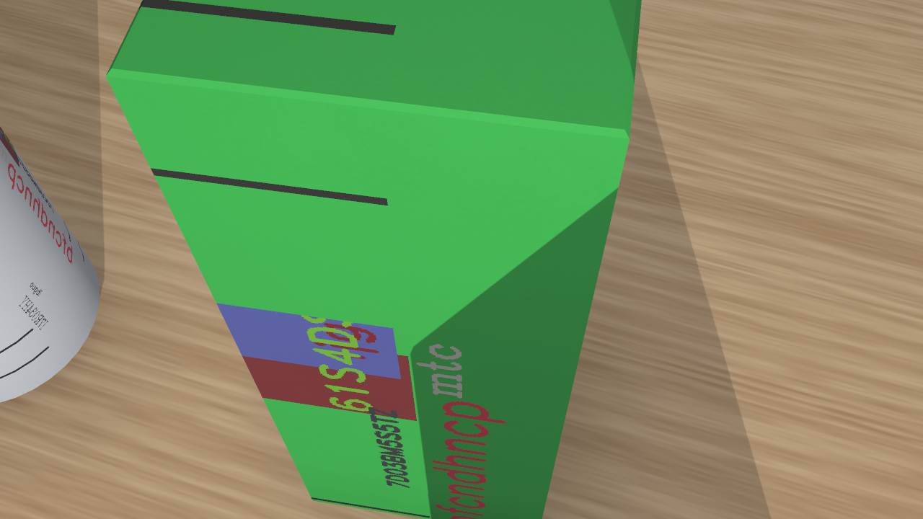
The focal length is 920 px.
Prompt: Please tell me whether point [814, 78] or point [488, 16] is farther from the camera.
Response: I'd go with point [814, 78].

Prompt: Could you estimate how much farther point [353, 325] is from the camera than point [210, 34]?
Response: 5.0 cm, approximately.

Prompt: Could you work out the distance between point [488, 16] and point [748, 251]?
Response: 23.3 cm

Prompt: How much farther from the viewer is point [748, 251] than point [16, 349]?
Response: About 5.1 cm further away.

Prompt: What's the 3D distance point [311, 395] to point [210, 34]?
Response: approx 10.6 cm

